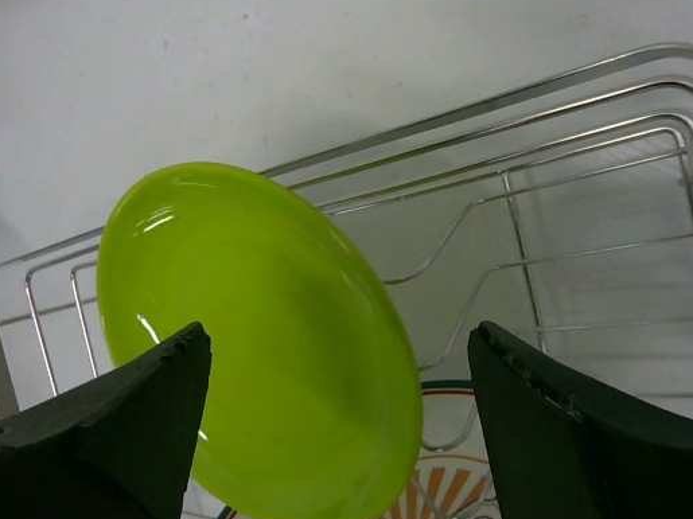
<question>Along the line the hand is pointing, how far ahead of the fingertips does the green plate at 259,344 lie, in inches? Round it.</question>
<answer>About 1 in.</answer>
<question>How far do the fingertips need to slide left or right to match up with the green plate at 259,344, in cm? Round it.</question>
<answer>3 cm to the left.</answer>
